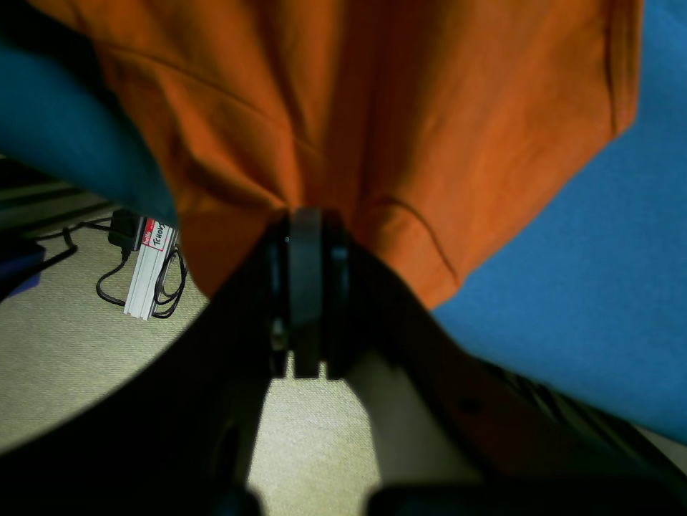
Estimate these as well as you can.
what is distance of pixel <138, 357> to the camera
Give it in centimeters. 104.3 centimeters.
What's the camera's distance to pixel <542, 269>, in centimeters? 19.2 centimeters.
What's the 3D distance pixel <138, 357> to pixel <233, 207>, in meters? 1.081 meters.
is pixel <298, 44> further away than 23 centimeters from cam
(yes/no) No.
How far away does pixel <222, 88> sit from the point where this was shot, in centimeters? 14.8 centimeters.
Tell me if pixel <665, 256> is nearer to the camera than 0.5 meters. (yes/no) Yes.
